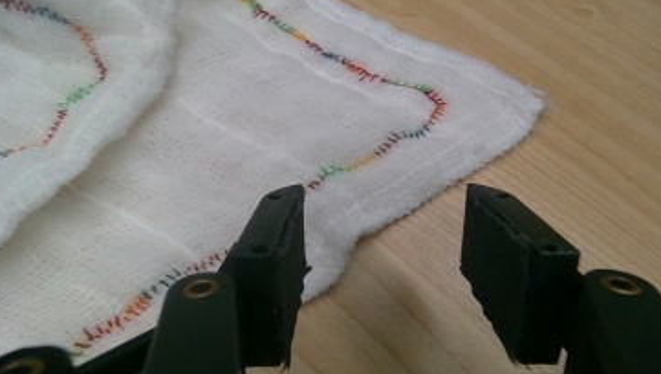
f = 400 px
In camera coordinates, point (114, 169) has a depth of 14 cm.
Comparing how far point (17, 165) and point (65, 55) are from the camera, the nearer is point (17, 165).
The vector from point (17, 165) to point (405, 288) has a length of 13 cm.
Depth comparison of point (253, 153) and point (390, 13): the farther is point (390, 13).
Along the camera's viewing axis, point (577, 90) is 17 cm out.
The camera is separated from point (405, 288) by 13 cm.
